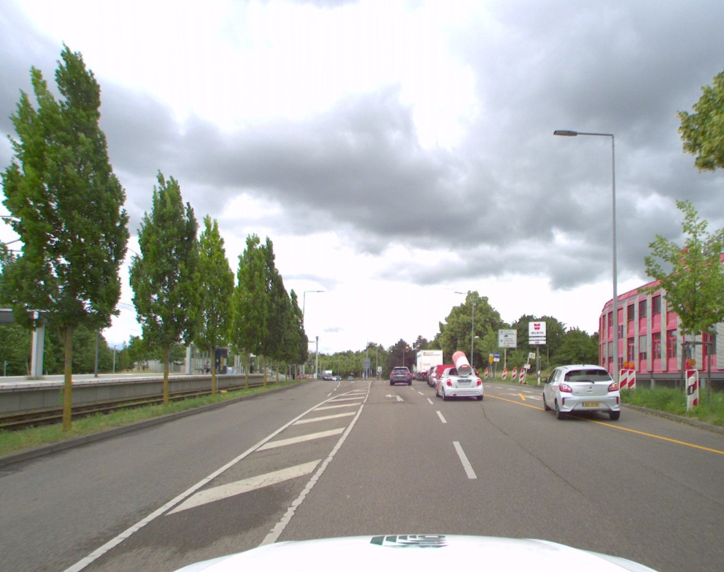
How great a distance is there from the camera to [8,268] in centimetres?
1124

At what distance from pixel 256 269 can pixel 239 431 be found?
61.9ft

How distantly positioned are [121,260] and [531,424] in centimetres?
1121

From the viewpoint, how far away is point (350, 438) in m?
9.01

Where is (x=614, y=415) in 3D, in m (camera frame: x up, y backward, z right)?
(-3.34, -11.26, 6.71)

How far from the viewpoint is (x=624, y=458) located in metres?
6.54

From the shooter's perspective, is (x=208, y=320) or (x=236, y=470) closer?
(x=236, y=470)

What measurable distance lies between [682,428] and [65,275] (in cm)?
1443

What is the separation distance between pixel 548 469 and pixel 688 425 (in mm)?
6292

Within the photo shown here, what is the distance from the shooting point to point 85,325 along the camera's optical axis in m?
11.8

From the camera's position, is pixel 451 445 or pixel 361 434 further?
pixel 361 434

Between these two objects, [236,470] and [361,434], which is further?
[361,434]

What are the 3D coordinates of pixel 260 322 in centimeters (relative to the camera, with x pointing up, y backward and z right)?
(-226, -2801, -595)

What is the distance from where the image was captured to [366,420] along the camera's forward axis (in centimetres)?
1199

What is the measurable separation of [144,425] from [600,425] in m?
11.2

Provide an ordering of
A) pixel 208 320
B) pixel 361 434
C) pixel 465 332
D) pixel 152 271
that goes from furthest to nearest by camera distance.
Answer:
pixel 465 332
pixel 208 320
pixel 152 271
pixel 361 434

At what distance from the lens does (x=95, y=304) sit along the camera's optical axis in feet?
37.0

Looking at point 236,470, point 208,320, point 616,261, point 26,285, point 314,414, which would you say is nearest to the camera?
point 236,470

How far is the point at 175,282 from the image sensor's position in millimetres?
17139

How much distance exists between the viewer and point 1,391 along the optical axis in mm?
16252

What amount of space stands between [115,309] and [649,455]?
1182cm

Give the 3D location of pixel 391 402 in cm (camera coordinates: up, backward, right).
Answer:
(-451, -1739, 115)

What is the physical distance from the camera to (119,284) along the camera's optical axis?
39.0ft
